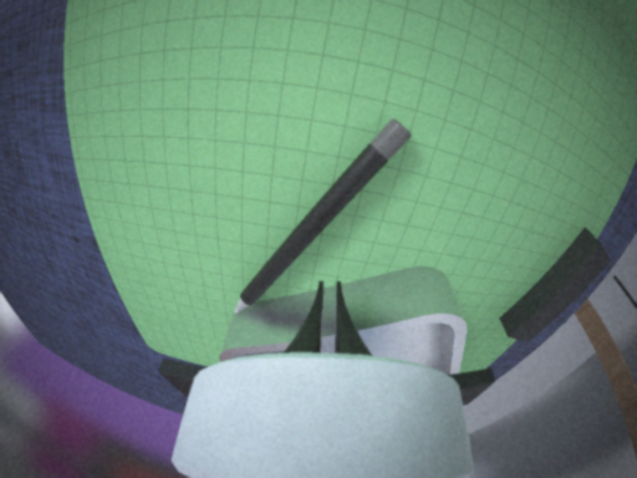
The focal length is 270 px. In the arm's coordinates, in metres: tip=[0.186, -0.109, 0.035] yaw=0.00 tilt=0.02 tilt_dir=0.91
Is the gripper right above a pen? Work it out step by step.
Pen: at (327, 208)
Spot straight below the gripper: (330, 249)
Error right in the image ≈ -0.001 m
Error up in the image ≈ 0.030 m
Image right, in the arm's axes = (cos(yaw), sin(yaw)) = (cos(0.00), sin(0.00)) = (1.000, 0.000)
Image up, in the arm's axes = (-sin(yaw), cos(yaw)) = (0.000, 1.000)
Move = error right * image right + error up * image up = -0.001 * (1.000, 0.000) + 0.030 * (0.000, 1.000) = (-0.001, 0.030) m
Target = tip + move = (0.186, -0.109) + (-0.001, 0.030) = (0.185, -0.079) m
Distance to move = sqrt((-0.001)^2 + 0.030^2) = 0.030 m
Lined up (within 0.02 m)? 0.030 >= 0.02, so no
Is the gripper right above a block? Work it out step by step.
Block: at (556, 288)
Spot straight below the gripper: (330, 249)
Error right in the image ≈ 0.163 m
Error up in the image ≈ -0.022 m
Image right, in the arm's axes = (cos(yaw), sin(yaw)) = (cos(0.00), sin(0.00)) = (1.000, 0.000)
Image up, in the arm's axes = (-sin(yaw), cos(yaw)) = (0.000, 1.000)
Move = error right * image right + error up * image up = 0.163 * (1.000, 0.000) + (-0.022) * (0.000, 1.000) = (0.163, -0.022) m
Target = tip + move = (0.186, -0.109) + (0.163, -0.022) = (0.349, -0.131) m
Distance to move = sqrt(0.163^2 + (-0.022)^2) = 0.164 m
Lined up (within 0.02 m)? 0.164 >= 0.02, so no
